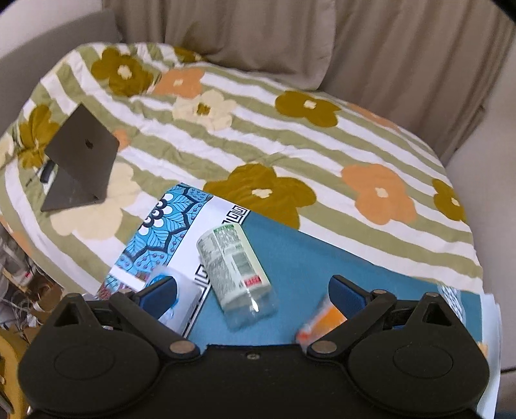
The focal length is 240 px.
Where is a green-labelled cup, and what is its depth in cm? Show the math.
Position in the image: (237, 269)
Edge pixels: (211, 285), (259, 263)
Size in pixels = sqrt((259 - 211)^2 + (285 - 263)^2) = 53 px
Real size: about 5.7 cm
Depth = focal length * real size / size in pixels = 240 * 5.7 / 53 = 25.8 cm
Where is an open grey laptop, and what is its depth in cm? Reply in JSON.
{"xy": [80, 158], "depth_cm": 48.4}
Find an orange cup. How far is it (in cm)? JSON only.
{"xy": [322, 318], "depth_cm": 23.4}
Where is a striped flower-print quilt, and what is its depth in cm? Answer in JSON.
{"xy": [290, 138], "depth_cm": 76.4}
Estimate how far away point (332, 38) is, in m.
0.761
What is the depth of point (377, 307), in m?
0.080
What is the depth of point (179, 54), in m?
1.035
